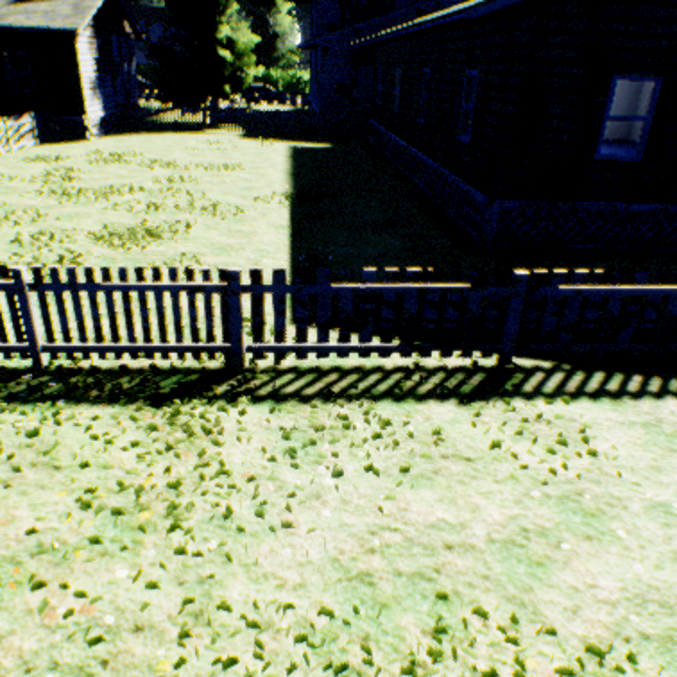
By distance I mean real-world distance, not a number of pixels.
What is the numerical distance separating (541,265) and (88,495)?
32.0ft

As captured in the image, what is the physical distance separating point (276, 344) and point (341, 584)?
3.63 metres

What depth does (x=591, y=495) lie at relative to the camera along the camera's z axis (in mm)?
5342

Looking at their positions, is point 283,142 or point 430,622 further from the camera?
point 283,142

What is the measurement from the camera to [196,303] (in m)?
7.08

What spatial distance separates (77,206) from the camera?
15.0m

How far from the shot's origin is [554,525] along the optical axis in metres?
4.96

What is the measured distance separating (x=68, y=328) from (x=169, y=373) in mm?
1348

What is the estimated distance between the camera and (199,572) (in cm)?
437

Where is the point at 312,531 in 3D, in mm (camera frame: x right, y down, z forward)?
(-218, 1628, 4784)

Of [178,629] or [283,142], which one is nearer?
[178,629]

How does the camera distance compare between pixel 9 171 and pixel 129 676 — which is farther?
pixel 9 171

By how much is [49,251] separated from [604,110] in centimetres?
1147

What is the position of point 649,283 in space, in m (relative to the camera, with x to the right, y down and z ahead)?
(5.99, -1.04, 11.05)

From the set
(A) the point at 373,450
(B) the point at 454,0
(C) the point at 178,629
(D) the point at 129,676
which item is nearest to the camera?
(D) the point at 129,676

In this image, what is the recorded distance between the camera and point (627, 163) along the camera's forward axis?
12181 mm

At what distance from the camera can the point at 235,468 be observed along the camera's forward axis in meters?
5.53

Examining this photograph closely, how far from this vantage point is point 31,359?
23.7 feet

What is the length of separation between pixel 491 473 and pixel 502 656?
2.00 m

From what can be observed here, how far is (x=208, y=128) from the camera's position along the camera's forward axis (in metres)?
31.8

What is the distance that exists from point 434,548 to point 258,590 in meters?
1.45

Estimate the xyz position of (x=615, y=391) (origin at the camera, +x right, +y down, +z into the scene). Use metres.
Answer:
(3.48, 0.67, 7.17)

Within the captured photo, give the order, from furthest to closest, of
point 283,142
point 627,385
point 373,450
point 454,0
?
point 454,0 → point 283,142 → point 627,385 → point 373,450
